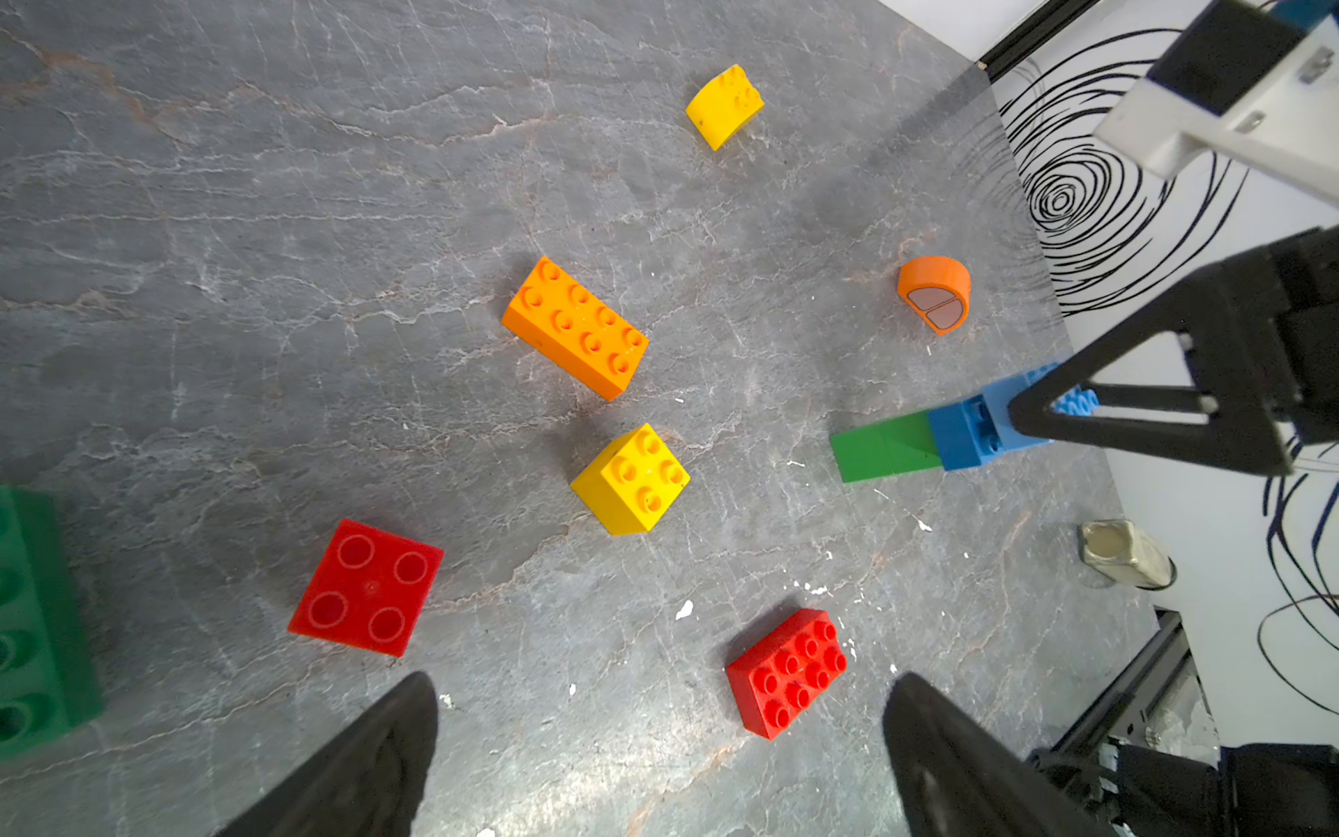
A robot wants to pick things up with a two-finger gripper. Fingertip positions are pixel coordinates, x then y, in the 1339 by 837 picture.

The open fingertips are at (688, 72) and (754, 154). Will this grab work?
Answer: Yes

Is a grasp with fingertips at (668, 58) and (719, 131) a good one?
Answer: No

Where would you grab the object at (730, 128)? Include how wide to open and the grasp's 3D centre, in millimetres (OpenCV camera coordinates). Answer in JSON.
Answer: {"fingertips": [[697, 79], [746, 148]], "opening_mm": 54, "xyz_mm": [40, -204, 327]}

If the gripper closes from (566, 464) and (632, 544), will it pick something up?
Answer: Yes

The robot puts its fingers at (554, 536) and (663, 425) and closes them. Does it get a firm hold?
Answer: Yes

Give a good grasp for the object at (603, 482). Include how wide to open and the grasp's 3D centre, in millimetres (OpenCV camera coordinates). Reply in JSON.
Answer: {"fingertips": [[570, 437], [670, 518]], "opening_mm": 62, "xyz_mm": [-20, 25, 223]}

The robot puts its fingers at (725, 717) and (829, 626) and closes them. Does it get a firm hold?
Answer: Yes

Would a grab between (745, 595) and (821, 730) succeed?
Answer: Yes

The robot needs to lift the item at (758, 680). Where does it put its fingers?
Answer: [[759, 591], [805, 738]]

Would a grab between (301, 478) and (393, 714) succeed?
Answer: Yes

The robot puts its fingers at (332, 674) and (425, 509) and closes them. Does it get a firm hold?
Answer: Yes

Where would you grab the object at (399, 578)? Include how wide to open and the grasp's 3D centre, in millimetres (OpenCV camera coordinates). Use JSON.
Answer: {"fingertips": [[285, 561], [450, 605]], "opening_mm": 54, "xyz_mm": [-102, 52, 163]}

